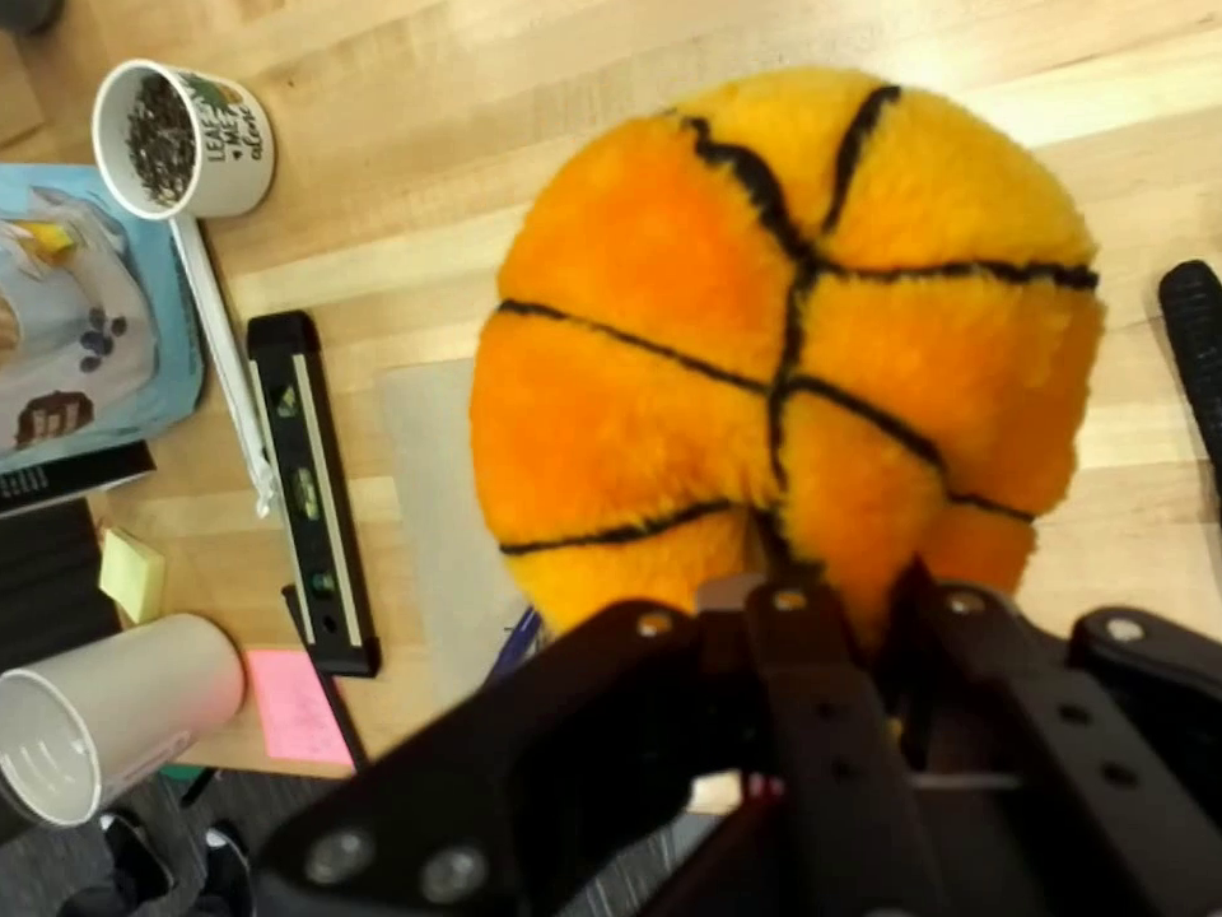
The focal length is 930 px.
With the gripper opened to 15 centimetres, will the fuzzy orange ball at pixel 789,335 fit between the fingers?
yes
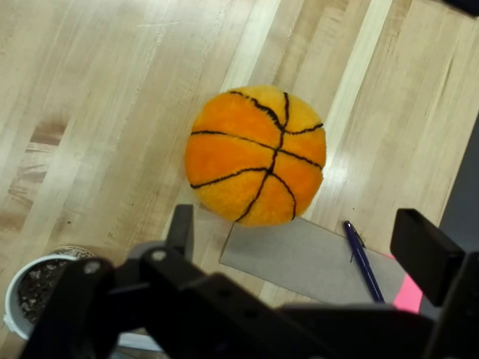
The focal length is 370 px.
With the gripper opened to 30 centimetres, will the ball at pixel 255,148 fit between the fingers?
yes
